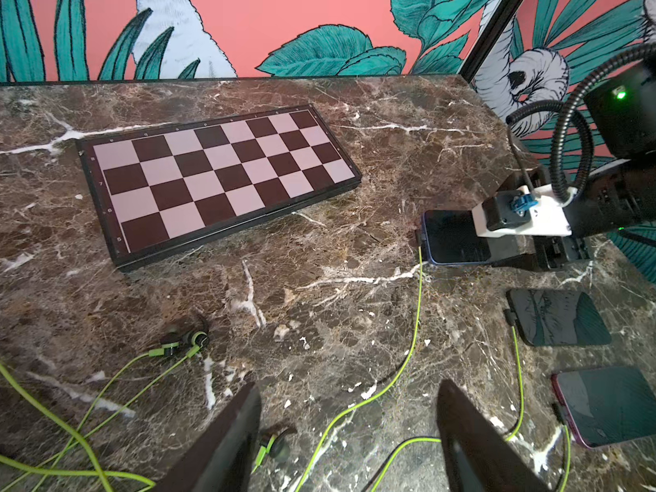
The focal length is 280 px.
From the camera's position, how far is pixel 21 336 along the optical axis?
23.7cm

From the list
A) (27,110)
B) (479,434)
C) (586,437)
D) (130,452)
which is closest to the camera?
(479,434)

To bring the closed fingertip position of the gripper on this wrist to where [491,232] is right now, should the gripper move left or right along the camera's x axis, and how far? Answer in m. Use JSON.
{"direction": "right", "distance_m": 0.157}

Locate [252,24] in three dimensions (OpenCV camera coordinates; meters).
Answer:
(-0.116, -0.323, 0.431)

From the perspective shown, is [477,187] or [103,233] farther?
[477,187]

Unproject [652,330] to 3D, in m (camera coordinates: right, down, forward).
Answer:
(0.501, 0.123, 0.392)

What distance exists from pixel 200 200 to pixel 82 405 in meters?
0.180

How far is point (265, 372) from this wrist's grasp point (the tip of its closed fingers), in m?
0.185

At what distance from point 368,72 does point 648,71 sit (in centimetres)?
48.8

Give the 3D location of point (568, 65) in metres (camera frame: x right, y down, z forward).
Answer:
(0.499, -0.349, 0.524)

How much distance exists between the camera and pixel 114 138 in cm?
30.8

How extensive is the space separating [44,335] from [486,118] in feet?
2.486

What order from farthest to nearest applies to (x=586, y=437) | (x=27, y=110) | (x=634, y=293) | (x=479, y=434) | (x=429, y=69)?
1. (x=429, y=69)
2. (x=634, y=293)
3. (x=27, y=110)
4. (x=586, y=437)
5. (x=479, y=434)

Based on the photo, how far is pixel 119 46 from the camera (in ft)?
1.272

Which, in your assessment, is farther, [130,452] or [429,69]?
[429,69]

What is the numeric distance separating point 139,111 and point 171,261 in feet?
0.698

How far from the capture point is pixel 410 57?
0.603 meters

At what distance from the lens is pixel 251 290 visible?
0.293 m

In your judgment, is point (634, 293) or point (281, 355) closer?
point (281, 355)

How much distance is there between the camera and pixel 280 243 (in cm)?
32.5

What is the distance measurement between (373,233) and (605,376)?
339 millimetres

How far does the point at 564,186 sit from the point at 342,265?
23.5cm

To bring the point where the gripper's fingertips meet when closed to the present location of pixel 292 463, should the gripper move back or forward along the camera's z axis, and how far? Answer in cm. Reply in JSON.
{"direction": "forward", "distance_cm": 13.6}

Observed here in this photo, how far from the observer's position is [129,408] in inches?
9.01

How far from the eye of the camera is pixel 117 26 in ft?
1.215

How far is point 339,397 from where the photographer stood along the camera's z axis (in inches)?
10.33

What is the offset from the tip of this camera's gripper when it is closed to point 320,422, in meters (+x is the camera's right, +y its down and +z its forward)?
(-0.012, 0.098, 0.154)
